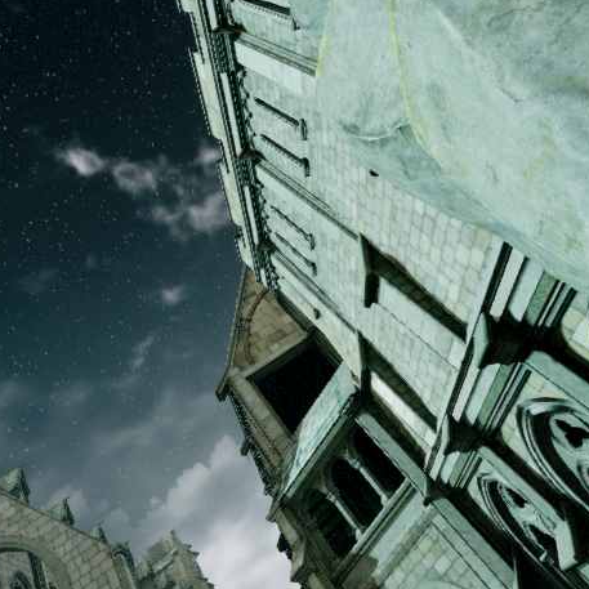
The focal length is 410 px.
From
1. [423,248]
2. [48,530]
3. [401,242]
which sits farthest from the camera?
[48,530]

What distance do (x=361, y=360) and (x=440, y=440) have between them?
2.63 m

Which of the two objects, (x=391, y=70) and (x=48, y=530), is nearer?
(x=391, y=70)

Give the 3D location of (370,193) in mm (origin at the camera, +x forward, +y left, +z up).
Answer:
(7806, -1517, 1984)

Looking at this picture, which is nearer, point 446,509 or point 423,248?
point 423,248

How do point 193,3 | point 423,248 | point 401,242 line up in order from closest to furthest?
point 423,248
point 401,242
point 193,3

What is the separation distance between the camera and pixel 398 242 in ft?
25.2

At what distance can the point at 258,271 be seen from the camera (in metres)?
16.1

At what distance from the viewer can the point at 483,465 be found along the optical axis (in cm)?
887

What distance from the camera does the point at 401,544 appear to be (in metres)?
11.4

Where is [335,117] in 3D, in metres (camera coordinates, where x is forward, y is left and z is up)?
(4.36, -0.47, 1.95)

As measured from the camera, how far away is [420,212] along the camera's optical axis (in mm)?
6675

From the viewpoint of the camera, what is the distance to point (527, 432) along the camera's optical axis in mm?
7155

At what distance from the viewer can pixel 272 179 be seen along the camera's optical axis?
11098 mm

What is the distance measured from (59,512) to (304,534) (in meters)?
26.2

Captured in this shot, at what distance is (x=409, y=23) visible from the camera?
1.85 m

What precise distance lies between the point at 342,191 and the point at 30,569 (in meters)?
27.2

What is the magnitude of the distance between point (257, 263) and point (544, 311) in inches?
457

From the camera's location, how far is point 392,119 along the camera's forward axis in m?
3.52

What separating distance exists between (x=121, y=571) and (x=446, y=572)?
14.0 metres

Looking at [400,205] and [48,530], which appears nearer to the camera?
[400,205]

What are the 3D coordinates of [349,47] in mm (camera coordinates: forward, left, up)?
(3846, -558, 2450)

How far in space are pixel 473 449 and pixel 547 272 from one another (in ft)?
16.0
